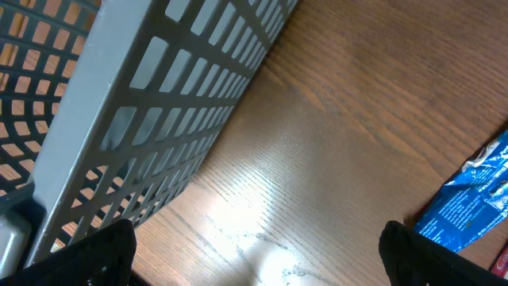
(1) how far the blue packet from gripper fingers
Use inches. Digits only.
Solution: 11.5
